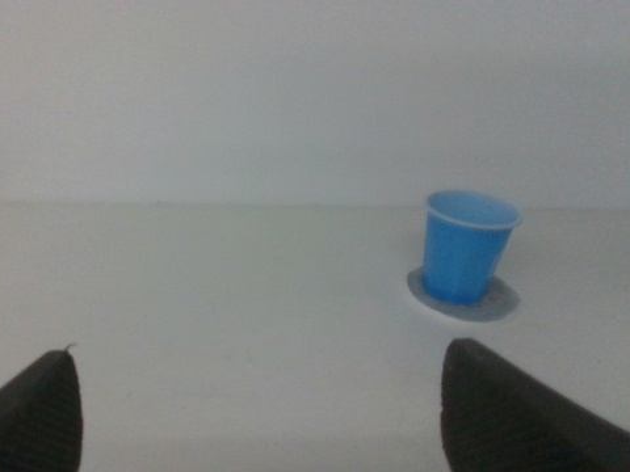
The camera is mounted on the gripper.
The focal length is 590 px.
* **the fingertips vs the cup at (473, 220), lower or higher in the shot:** lower
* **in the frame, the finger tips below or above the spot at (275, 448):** above
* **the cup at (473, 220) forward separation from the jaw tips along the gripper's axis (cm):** 33.7
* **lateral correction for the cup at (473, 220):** right
